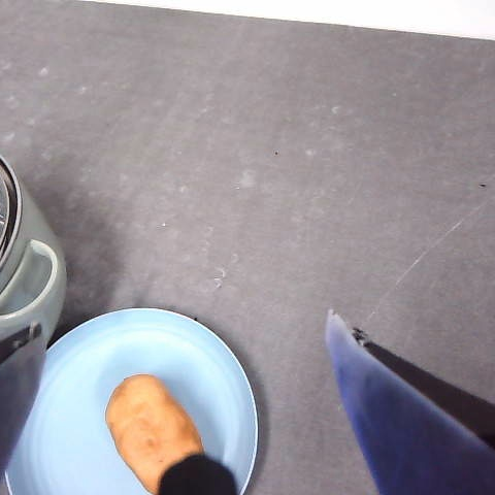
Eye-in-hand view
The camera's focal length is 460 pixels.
[INFO] end effector tip to the plate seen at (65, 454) distance: 0.08 m
